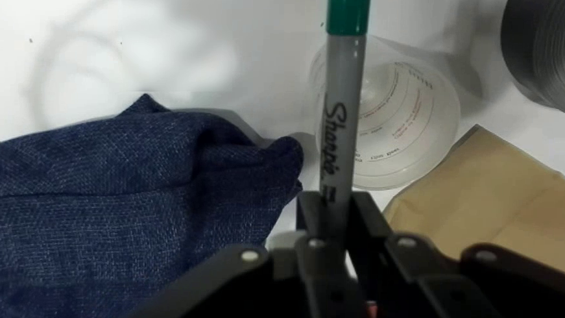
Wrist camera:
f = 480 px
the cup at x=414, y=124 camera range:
0.352 meters
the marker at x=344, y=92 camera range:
0.146 meters
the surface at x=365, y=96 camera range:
0.391 meters
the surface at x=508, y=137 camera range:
0.450 meters
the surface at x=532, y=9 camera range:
0.362 meters
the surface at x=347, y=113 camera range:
0.149 meters
